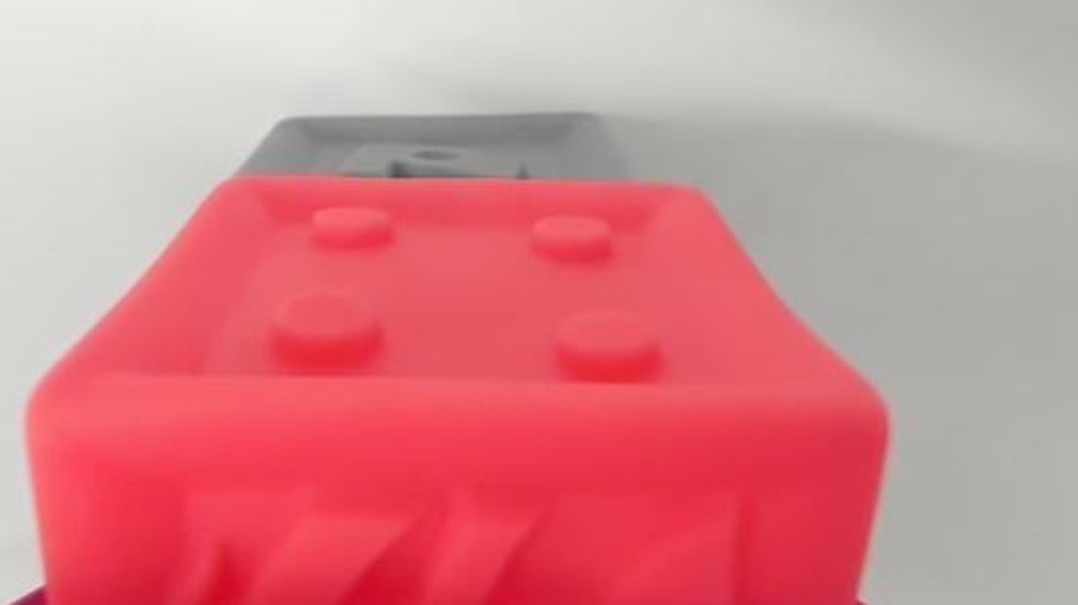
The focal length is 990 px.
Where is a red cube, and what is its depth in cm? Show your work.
Pixel: (411, 424)
Edge pixels: (30, 425), (885, 425)
Size in pixels = 885 - 30 = 855 px
Physical size ≈ 5.6 cm
Depth = focal length × physical size / size in pixels = 990 × 5.6 / 855 = 6.5 cm
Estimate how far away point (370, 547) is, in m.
0.07
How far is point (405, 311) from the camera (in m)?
0.08
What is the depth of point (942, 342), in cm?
17.8
